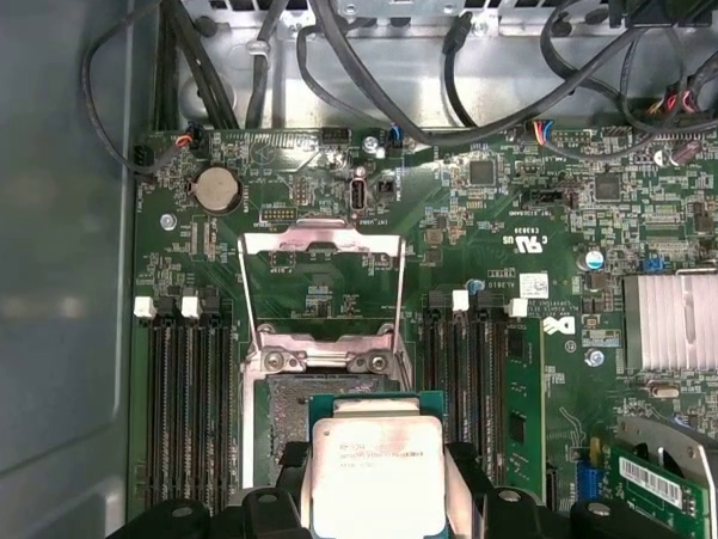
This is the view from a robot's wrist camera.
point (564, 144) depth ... 22.3 centimetres
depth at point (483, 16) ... 23.8 centimetres
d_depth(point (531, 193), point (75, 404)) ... 3.4 centimetres
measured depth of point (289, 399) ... 20.9 centimetres
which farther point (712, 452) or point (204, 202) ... Point (204, 202)
